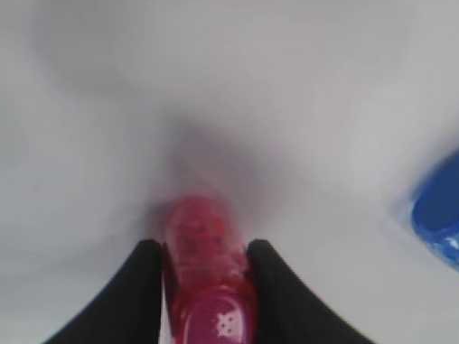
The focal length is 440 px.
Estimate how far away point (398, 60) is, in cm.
11.5
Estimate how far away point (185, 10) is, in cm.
10.1
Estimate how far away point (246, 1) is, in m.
0.10
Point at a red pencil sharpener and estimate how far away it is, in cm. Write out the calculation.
Position in the image: (210, 292)
Endpoints: (165, 288), (251, 278)
Span in pixels = √((251 - 165)² + (288 - 278)²) = 87 px
Actual span ≈ 1.9 cm
Distance from the camera = focal length · actual span / span in pixels = 440 · 1.9 / 87 = 9.6 cm
